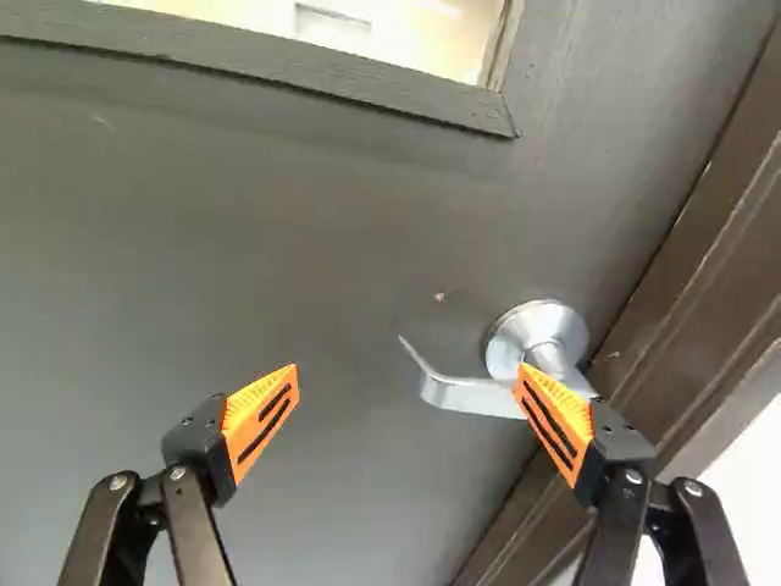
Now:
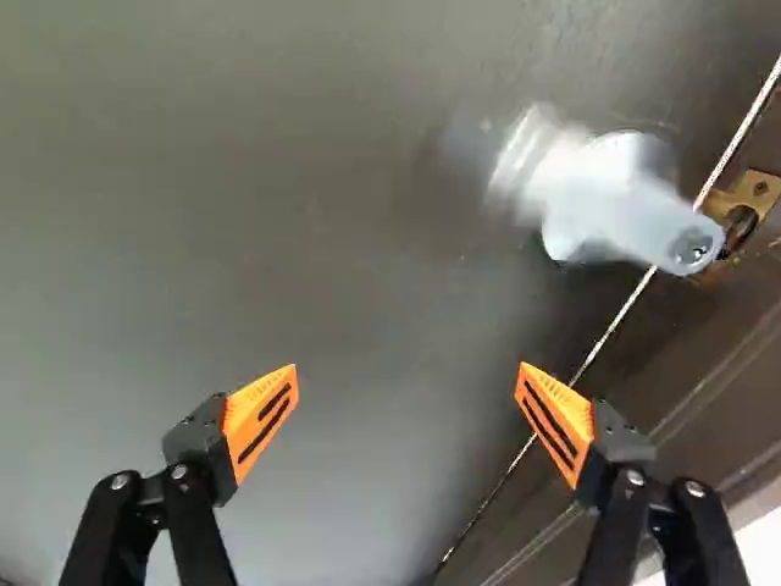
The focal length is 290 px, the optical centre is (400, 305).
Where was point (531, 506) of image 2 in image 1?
[486, 536]
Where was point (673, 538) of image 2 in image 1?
on the gripper
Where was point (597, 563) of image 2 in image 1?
on the gripper
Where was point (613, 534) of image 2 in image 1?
on the gripper
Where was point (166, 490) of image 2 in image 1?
on the gripper
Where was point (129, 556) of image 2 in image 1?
on the gripper
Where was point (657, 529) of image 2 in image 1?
on the gripper
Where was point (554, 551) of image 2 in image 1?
[503, 573]
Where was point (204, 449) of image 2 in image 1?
on the gripper
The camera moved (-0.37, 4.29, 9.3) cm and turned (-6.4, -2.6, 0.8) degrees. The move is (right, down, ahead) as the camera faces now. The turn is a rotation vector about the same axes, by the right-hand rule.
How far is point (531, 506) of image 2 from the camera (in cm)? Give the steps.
In image 1: (486, 536)
Lens distortion: small
With the camera's turn undone = (486, 536) rotated by (6.4, 2.6, -0.8) degrees = (496, 489)
Parallax in x = 496 - 531 = -35 px
Pixels from centre = 496 - 400 = 96 px
Depth = (focal length × move right - pixels from centre × move ahead) / parallax = (290 × (-0.37) - 96 × 9.3) / (-35) = (-107.3 - 892.8) / (-35) = -1000.1 / (-35) = 28.6 cm
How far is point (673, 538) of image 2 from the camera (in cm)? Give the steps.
In image 1: it moves with the camera, so can't triangulate
Estimated depth ≈ 9.7 cm
